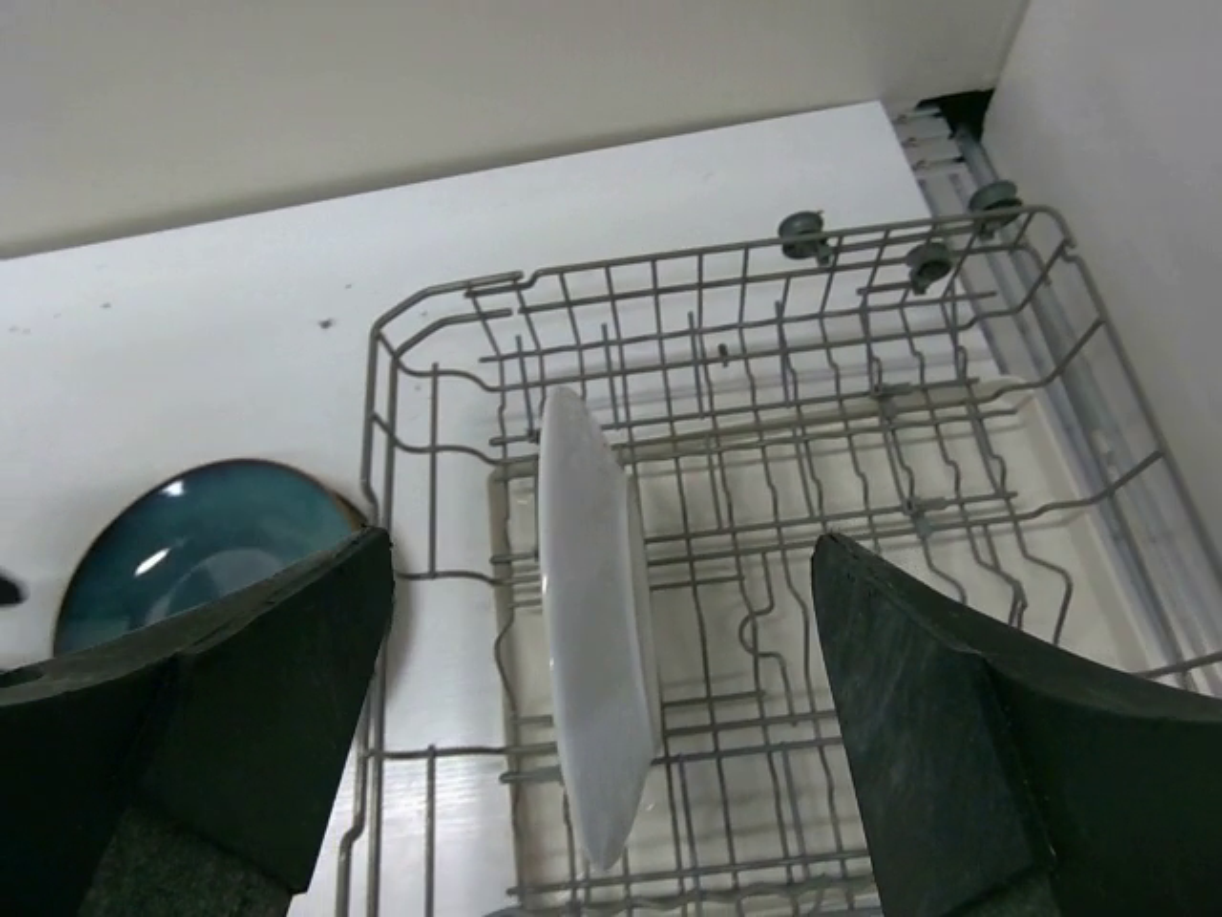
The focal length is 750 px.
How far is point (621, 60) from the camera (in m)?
0.622
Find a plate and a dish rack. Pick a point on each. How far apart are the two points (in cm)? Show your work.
Plate: at (592, 545), depth ≈ 28.1 cm
Dish rack: at (919, 390), depth ≈ 50.7 cm
Difference across the image ≈ 22.4 cm
Depth difference = 50.7 - 28.1 = 22.6 cm
Straight-line distance = sqrt(difference across the image^2 + depth difference^2) = sqrt(22.4^2 + 22.6^2) = 31.8 cm
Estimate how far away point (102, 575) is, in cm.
51.9
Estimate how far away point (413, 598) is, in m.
0.528
